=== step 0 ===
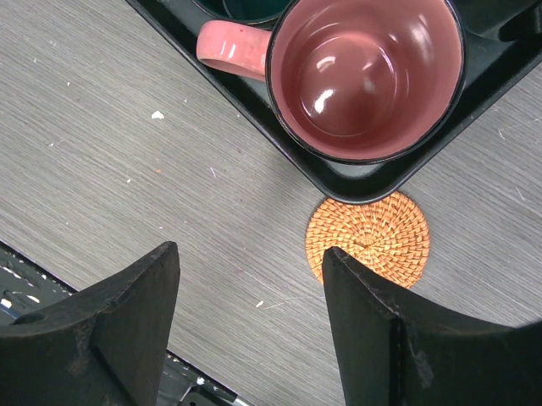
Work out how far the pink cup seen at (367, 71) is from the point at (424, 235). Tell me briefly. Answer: 13.2 cm
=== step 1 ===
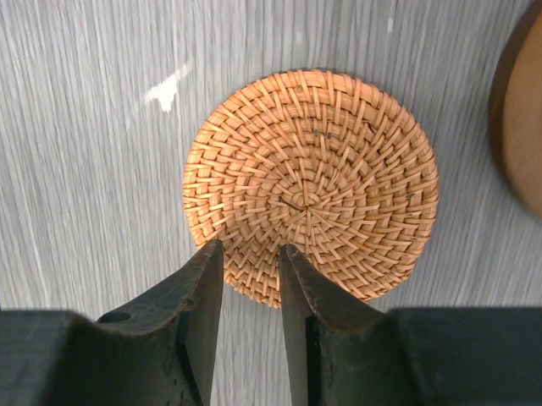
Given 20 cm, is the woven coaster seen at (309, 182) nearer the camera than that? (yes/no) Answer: yes
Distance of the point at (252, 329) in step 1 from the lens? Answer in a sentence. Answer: It's about 17.4 cm away.
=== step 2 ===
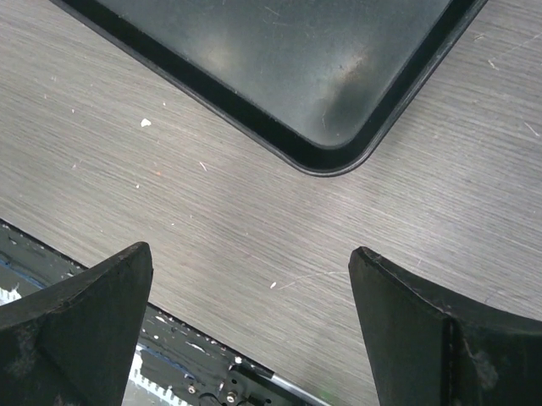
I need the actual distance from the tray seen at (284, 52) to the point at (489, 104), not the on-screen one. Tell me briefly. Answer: Somewhere around 13.9 cm.
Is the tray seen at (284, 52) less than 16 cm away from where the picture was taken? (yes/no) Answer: no
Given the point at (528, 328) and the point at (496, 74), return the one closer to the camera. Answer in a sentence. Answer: Pretty sure it's the point at (528, 328).
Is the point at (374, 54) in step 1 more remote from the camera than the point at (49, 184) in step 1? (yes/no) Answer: no
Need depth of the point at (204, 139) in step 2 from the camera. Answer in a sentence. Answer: It's roughly 30.9 cm from the lens.
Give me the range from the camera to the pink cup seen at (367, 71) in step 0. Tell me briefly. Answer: 26.9 cm or so.
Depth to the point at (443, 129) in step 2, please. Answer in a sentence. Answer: Its depth is about 24.9 cm.
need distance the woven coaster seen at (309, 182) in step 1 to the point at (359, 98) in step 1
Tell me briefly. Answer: About 3.4 cm, straight-line.
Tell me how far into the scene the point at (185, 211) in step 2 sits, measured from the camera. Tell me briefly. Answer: About 33.9 cm from the camera.
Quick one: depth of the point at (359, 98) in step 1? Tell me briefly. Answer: 12.8 cm, roughly.
